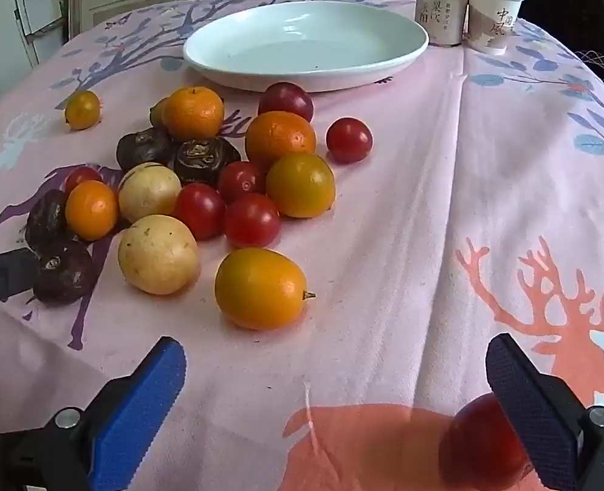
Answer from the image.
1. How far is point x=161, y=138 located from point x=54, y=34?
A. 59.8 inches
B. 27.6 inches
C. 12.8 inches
A.
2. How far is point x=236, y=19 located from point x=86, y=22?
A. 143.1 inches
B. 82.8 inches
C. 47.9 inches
C.
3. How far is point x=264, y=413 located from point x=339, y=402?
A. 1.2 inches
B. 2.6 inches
A.
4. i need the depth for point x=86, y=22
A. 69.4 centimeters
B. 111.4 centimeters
B.
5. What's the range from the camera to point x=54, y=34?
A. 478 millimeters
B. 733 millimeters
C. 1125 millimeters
C.
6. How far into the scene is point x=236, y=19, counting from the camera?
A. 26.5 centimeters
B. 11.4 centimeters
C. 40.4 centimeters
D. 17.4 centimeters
C.
